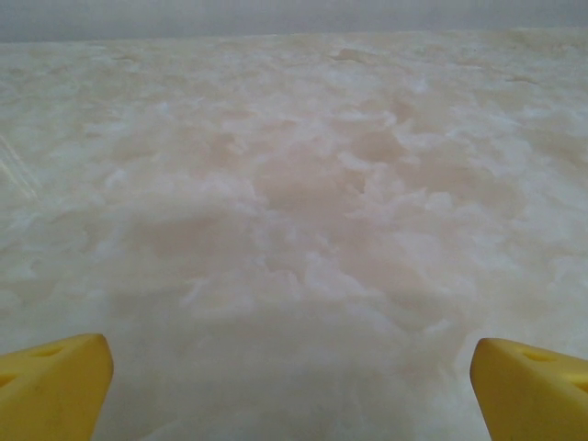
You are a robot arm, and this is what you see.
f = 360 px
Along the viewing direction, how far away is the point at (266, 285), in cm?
18.2 centimetres
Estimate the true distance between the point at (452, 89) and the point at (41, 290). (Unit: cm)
33.2 centimetres
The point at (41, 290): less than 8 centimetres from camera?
No
